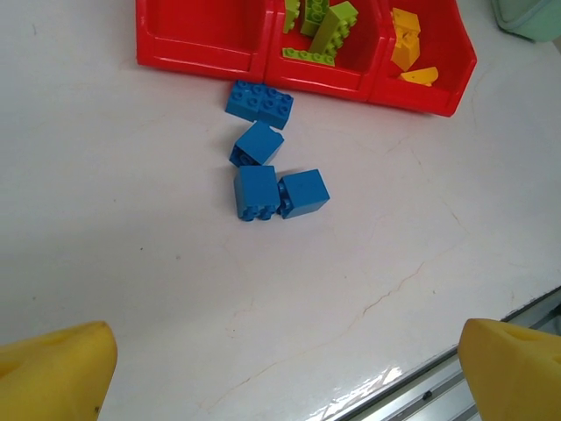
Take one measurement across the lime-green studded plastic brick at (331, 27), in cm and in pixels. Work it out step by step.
True size ≈ 3.2 cm
Opposite edges: (322, 23), (347, 35)
Apparent size = √((347 − 322)² + (35 − 23)²) = 28 px
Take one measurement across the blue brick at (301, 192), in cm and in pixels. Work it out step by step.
True size ≈ 4.3 cm
Opposite edges: (281, 198), (325, 187)
Apparent size = √((325 − 281)² + (198 − 187)²) = 45 px
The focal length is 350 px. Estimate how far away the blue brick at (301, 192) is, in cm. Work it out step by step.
Distance from the camera = focal length × true size ÷ apparent size = 350 × 4.3 ÷ 45 = 33.4 cm
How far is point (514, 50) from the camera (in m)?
0.577
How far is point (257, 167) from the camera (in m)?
0.305
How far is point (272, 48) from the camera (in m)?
0.333
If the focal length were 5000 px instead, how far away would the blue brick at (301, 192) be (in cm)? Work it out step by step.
Distance from the camera = focal length × true size ÷ apparent size = 5000 × 4.3 ÷ 45 = 477.8 cm
